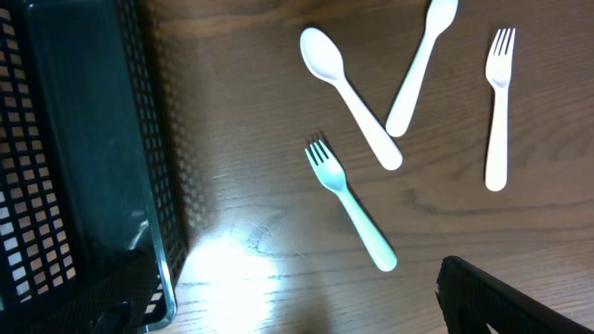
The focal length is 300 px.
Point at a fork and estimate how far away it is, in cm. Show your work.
Location: (329, 171)
Edges: (311, 143), (389, 270)
Size in pixels = sqrt((389 - 311)^2 + (270 - 143)^2) = 149 px
Actual size ≈ 15.8 cm
Distance = focal length * actual size / size in pixels = 300 * 15.8 / 149 = 31.8 cm
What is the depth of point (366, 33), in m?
0.290
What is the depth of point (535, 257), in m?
0.330
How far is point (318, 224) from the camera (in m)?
0.312
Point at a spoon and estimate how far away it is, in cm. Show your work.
Location: (322, 57)
Edges: (304, 30), (396, 168)
Size in pixels = sqrt((396 - 304)^2 + (168 - 30)^2) = 166 px
Actual size ≈ 15.9 cm
Distance = focal length * actual size / size in pixels = 300 * 15.9 / 166 = 28.7 cm
